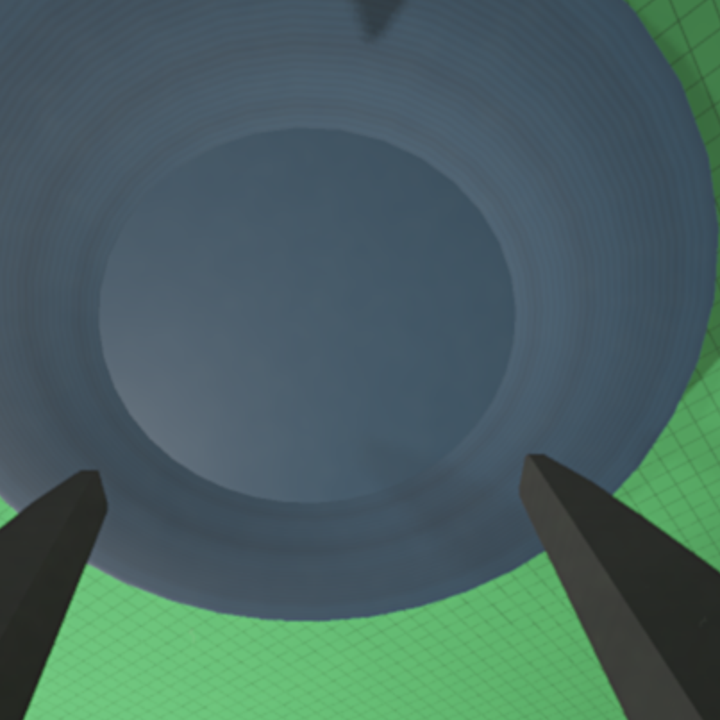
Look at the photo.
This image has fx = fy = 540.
Would the plate at [304, 252] remain out ahead of the end effector after it moves 3.8 inches forward?
No.

Does the TCP fall short of point [497, 104] after 1.2 inches along its heading?
Yes.

Does point [695, 183] lie closer than 9.5 inches to the tips of the claw?
Yes.

How far is point [183, 343] from the fingertips, broken down into sideways, up-down and forward-back? Answer in inches. Positive means right and down and forward.
[-1.6, -0.3, 2.3]

Which way to point [497, 104] from the tool tip, left or right?
right

Which direction along the image's vertical axis must the gripper shift to point at the plate at [304, 252]?
up

